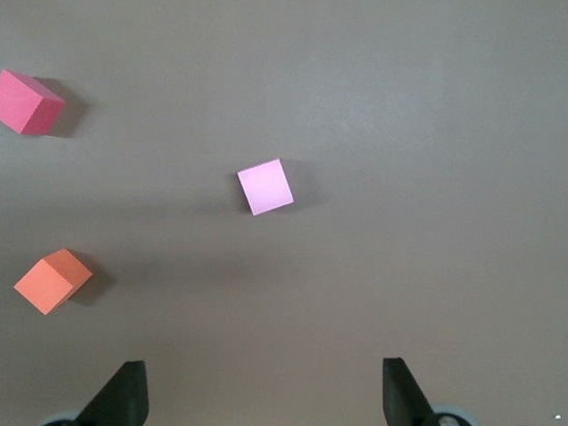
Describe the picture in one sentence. Three colored blocks sit on a plain gray surface, with two dark gripper fingers at the bottom edge.
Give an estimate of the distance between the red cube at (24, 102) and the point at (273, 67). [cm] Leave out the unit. 32.8
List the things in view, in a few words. Three colored blocks, two gripper fingers
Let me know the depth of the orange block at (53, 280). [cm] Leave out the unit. 57.2
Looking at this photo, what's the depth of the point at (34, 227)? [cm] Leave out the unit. 61.9
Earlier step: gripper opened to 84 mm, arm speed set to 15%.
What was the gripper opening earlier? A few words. 84 mm
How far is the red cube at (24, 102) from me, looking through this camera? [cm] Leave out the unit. 51.8
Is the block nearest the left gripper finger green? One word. Orange
